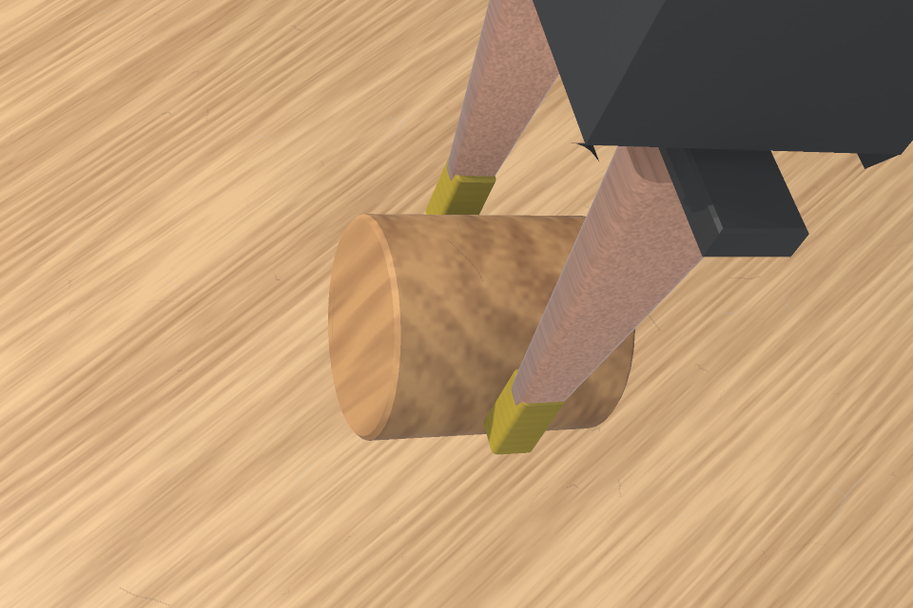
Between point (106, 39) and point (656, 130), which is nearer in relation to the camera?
point (656, 130)

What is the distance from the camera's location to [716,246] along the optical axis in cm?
17.7

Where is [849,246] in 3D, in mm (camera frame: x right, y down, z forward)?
(144, -21, 496)

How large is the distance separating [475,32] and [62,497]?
0.797ft

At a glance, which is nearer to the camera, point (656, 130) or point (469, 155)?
point (656, 130)

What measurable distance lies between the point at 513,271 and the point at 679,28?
99mm

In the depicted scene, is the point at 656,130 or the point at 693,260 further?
the point at 693,260

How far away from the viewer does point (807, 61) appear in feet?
0.547

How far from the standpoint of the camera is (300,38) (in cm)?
53.9

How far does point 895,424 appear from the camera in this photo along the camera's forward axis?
1.504 ft

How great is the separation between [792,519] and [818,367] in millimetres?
59

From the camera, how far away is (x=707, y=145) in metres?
0.177

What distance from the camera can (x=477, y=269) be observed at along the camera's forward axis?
249mm

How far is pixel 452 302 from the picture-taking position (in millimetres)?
244

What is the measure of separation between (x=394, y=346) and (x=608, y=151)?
0.290 metres

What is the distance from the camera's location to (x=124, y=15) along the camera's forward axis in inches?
21.33

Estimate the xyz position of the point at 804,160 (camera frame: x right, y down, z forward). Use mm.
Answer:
(132, -55, 516)

